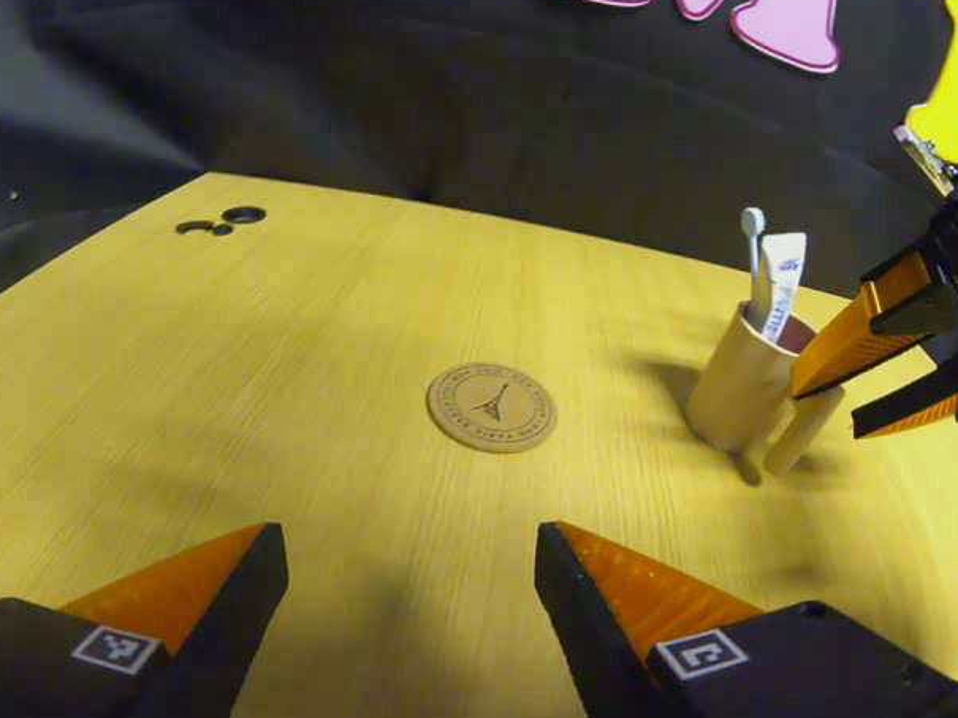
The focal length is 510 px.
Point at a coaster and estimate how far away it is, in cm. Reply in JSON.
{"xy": [490, 406], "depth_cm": 32.7}
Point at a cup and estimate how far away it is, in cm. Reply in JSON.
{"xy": [740, 382], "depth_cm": 29.0}
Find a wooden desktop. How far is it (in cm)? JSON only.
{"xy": [167, 392], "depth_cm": 29.2}
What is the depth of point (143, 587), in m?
0.09
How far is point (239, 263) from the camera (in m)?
0.44
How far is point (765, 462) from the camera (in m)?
0.28
